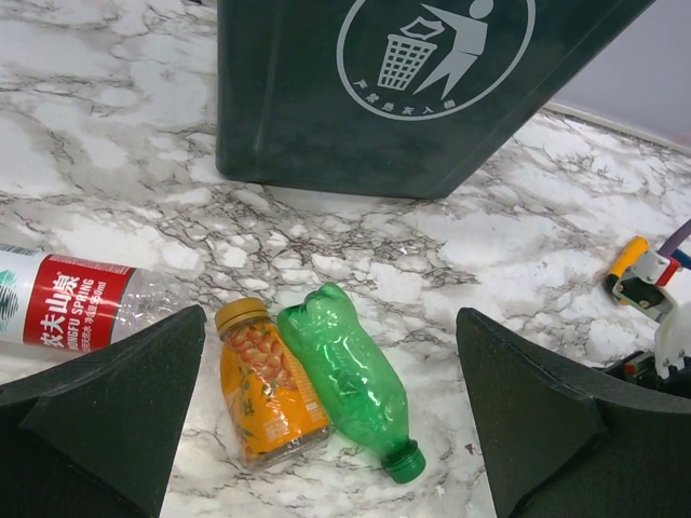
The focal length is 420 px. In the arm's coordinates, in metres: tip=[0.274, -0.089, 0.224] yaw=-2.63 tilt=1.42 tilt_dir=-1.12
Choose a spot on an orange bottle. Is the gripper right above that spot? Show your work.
Orange bottle: at (274, 407)
Spot straight below the gripper: (262, 406)
Offset right in the picture ≈ 0.008 m
Offset up in the picture ≈ -0.001 m
Picture right, in the arm's axes = (cos(yaw), sin(yaw)) = (cos(-2.63), sin(-2.63)) = (-0.872, -0.490)
Picture up, in the arm's axes = (-sin(yaw), cos(yaw)) = (0.490, -0.872)
Move = offset right × picture right + offset up × picture up = 0.008 × (-0.872, -0.490) + (-0.001) × (0.490, -0.872) = (-0.007, -0.003) m
Target = tip + move = (0.274, -0.089) + (-0.007, -0.003) = (0.267, -0.092) m
Length of the move = √((-0.007)² + (-0.003)²) = 0.008 m
Lined up (within 0.02 m)? 0.008 < 0.02, so yes
